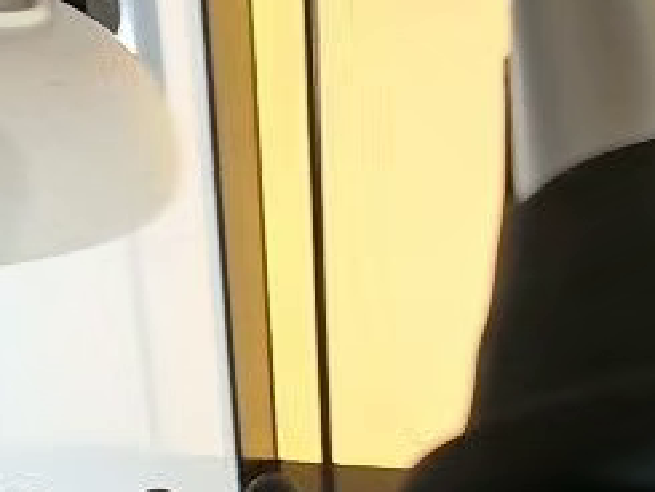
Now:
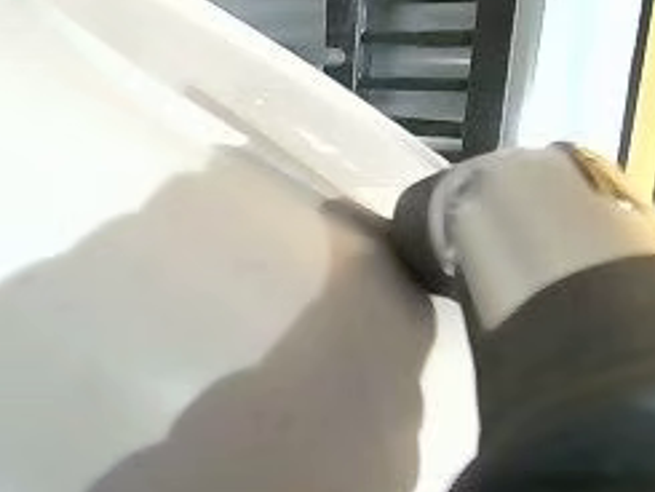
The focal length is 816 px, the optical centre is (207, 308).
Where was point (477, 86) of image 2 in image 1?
out of view
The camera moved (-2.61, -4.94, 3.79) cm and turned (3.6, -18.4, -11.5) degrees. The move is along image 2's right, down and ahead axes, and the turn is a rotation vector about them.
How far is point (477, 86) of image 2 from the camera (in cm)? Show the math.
Match in image 1: out of view, so can't triangulate
Depth ≈ 34.5 cm
